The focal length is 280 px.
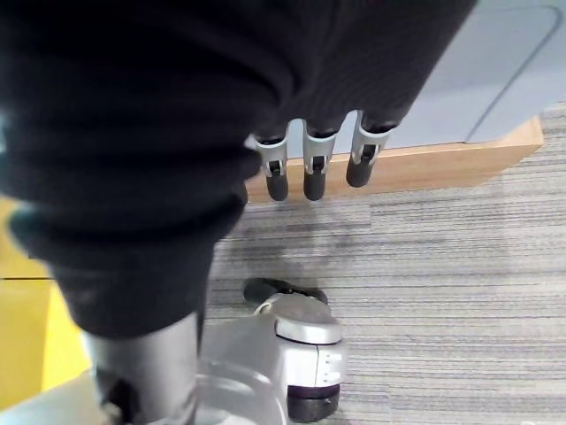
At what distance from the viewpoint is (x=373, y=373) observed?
0.56 metres

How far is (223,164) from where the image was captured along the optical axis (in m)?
0.06

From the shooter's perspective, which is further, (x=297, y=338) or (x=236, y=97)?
(x=297, y=338)

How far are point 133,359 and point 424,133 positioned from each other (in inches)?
15.49

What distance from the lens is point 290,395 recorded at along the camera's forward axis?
0.931 feet

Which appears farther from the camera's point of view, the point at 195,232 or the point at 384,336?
the point at 384,336

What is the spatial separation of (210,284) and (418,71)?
58.7 cm

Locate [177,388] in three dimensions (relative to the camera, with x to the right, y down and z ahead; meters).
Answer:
(-0.027, 0.048, 0.084)

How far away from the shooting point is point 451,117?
315 millimetres

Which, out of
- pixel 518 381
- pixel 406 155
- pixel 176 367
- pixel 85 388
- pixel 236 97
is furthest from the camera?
pixel 518 381

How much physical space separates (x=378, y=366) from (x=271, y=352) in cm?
42.3

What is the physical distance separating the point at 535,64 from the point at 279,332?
0.32 metres

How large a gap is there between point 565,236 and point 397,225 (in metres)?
0.31

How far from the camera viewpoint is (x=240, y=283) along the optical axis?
60.8 cm

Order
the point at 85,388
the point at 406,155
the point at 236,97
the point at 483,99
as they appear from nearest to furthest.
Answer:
the point at 236,97 → the point at 85,388 → the point at 483,99 → the point at 406,155

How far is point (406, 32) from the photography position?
0.06 meters

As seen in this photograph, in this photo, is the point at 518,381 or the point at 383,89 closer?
the point at 383,89

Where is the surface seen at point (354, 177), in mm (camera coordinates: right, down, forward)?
(54, -31, 179)

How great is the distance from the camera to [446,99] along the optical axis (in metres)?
0.28

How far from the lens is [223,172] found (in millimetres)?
64

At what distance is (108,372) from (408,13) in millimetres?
112

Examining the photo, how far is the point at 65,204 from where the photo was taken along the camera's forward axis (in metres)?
0.05

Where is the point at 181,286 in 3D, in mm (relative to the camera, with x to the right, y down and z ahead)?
(-21, 15, 69)
